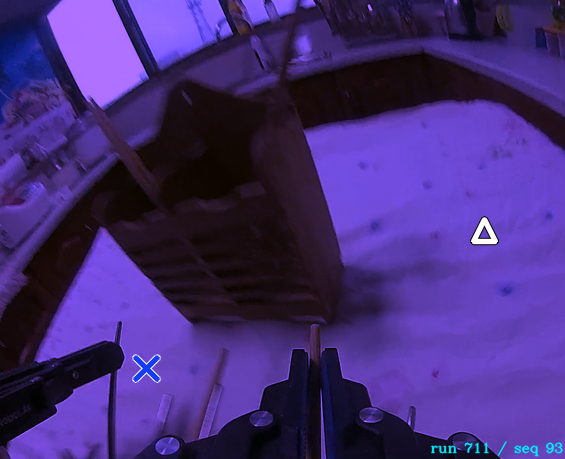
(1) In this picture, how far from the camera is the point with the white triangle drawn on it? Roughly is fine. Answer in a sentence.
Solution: Measured from the camera, the point with the white triangle drawn on it is 8in away.
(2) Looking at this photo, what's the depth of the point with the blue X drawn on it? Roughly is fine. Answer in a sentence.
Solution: The point with the blue X drawn on it sits 9in from the camera.
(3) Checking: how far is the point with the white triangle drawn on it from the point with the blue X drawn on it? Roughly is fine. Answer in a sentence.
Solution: The distance from the point with the white triangle drawn on it to the point with the blue X drawn on it is 12in.
